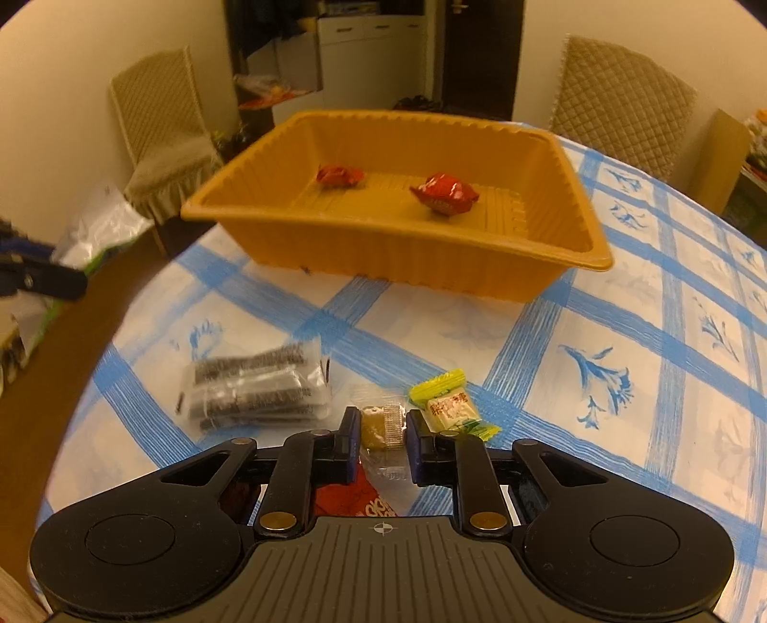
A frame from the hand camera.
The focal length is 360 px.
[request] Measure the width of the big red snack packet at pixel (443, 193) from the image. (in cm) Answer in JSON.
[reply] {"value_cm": 4.3}
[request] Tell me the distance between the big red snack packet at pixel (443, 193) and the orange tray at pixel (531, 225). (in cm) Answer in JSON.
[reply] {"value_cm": 8.1}
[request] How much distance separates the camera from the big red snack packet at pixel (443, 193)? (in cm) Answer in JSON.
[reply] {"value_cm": 27.0}
